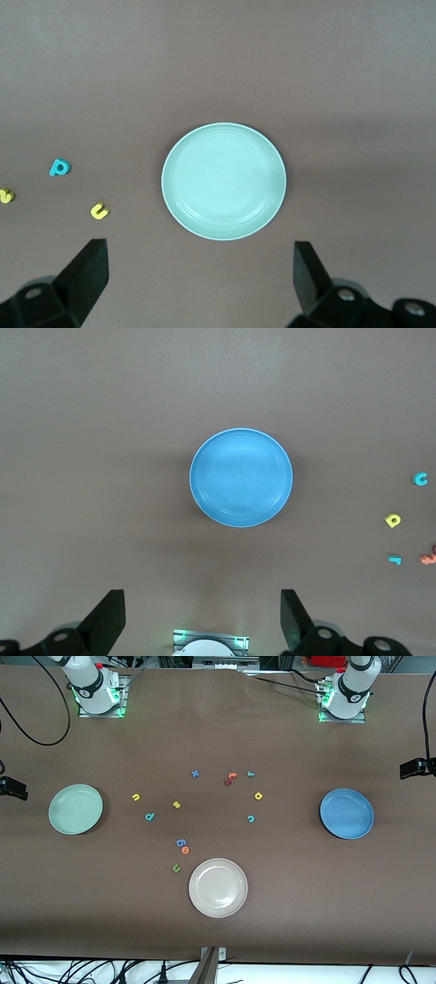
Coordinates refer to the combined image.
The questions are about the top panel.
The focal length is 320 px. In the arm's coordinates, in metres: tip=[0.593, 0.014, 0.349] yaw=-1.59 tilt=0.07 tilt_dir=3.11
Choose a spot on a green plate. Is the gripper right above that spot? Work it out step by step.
Green plate: at (224, 179)
Going straight down, the gripper lands at: (215, 131)
Error right in the picture ≈ 0.014 m
Error up in the picture ≈ -0.083 m
Picture right, in the arm's axes = (cos(yaw), sin(yaw)) = (cos(-1.59), sin(-1.59)) = (-0.019, -1.000)
Picture up, in the arm's axes = (-sin(yaw), cos(yaw)) = (1.000, -0.019)
Move = error right * picture right + error up * picture up = 0.014 * (-0.019, -1.000) + (-0.083) * (1.000, -0.019) = (-0.083, -0.012) m
Target = tip + move = (0.593, 0.014) + (-0.083, -0.012) = (0.510, 0.002) m
Length of the move = sqrt((-0.083)^2 + (-0.012)^2) = 0.084 m
Lined up (within 0.02 m)? 0.084 >= 0.02, so no
